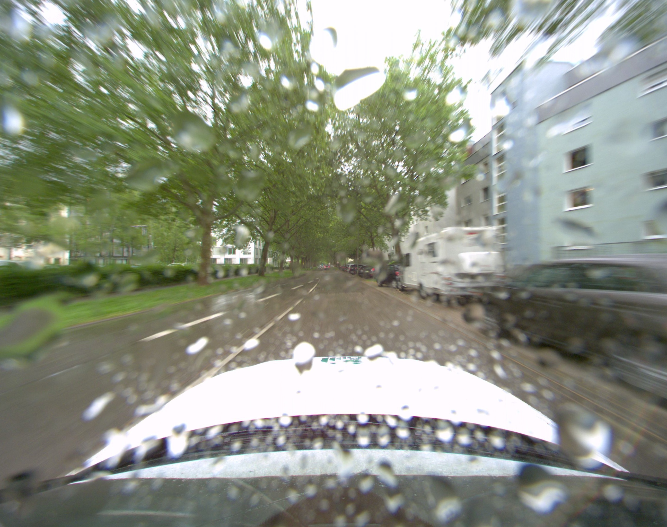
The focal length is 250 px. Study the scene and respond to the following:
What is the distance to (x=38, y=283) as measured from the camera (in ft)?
37.3

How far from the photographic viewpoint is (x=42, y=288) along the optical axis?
11490 millimetres

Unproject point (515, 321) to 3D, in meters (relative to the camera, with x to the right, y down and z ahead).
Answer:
(3.16, 1.04, 4.45)

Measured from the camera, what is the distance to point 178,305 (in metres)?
11.3

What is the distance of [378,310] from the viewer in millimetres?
8520

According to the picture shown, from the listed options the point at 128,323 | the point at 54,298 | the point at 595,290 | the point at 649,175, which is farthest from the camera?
the point at 649,175

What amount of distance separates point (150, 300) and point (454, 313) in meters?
12.5

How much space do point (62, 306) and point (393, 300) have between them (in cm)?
1266

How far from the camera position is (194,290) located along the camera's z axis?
604 inches

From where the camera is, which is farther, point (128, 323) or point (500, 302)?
point (128, 323)

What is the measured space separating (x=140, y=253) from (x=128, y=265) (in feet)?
82.9

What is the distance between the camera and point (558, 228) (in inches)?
723

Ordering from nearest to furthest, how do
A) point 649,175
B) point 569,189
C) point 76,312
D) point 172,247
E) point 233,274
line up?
point 76,312 → point 649,175 → point 569,189 → point 233,274 → point 172,247

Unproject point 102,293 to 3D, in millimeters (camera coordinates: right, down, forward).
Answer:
(-13818, 1852, 14654)

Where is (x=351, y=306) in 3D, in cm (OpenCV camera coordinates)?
(51, 164, 940)

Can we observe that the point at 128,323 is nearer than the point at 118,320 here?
No

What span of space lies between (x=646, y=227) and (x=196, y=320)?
87.4 feet

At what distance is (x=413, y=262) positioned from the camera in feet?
37.9

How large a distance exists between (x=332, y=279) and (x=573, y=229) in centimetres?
2007

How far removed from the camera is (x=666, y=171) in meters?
13.8

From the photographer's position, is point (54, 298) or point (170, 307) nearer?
point (170, 307)

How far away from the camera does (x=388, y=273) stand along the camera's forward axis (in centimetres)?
1642

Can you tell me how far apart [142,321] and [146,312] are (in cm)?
68
